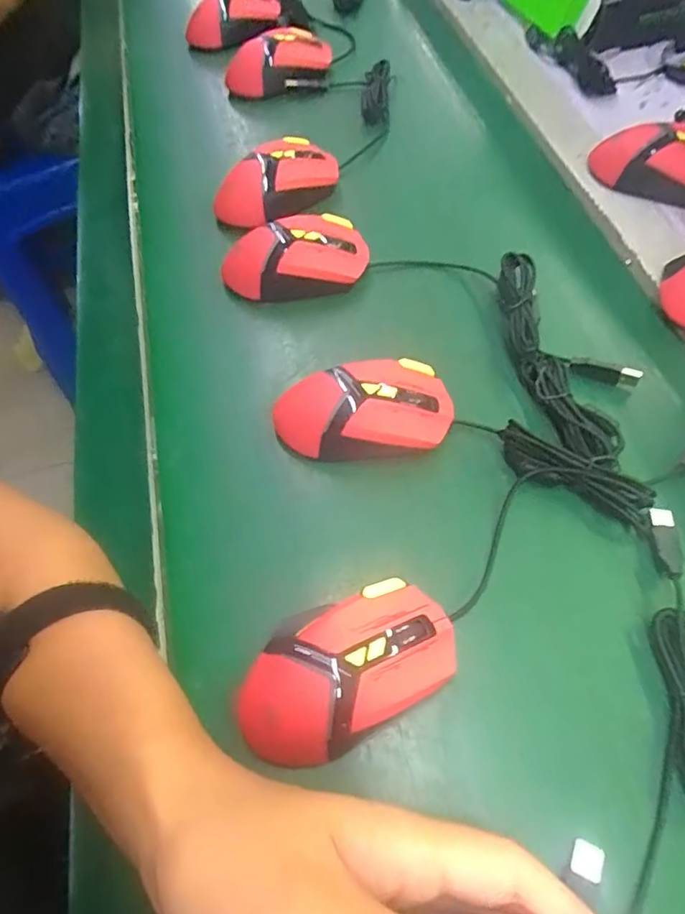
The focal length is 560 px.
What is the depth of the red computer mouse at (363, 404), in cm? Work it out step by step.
Edge pixels: (271, 421), (453, 402)
Actual span ≈ 12.8 cm
Span in pixels = √((453 - 271)² + (421 - 402)²) = 183 px
Distance = focal length · actual span / span in pixels = 560 · 12.8 / 183 = 39.2 cm
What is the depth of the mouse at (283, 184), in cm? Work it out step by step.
Edge pixels: (212, 205), (337, 161)
Actual span ≈ 12.2 cm
Span in pixels = √((337 - 212)² + (205 - 161)²) = 133 px
Distance = focal length · actual span / span in pixels = 560 · 12.2 / 133 = 51.4 cm
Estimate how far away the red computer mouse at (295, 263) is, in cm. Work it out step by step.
Edge pixels: (220, 270), (369, 249)
Actual span ≈ 12.6 cm
Span in pixels = √((369 - 220)² + (270 - 249)²) = 150 px
Distance = focal length · actual span / span in pixels = 560 · 12.6 / 150 = 47.0 cm
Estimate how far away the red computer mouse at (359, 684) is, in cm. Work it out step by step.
Edge pixels: (243, 740), (441, 606)
Actual span ≈ 12.9 cm
Span in pixels = √((441 - 243)² + (740 - 606)²) = 239 px
Distance = focal length · actual span / span in pixels = 560 · 12.9 / 239 = 30.2 cm
